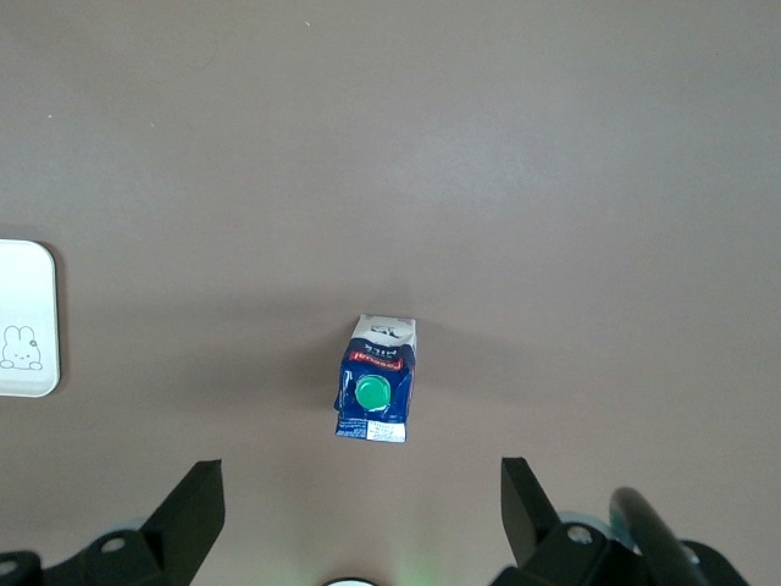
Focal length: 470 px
**Is the milk positioned less than 13 cm from the arm's fingertips? Yes or no?**
no

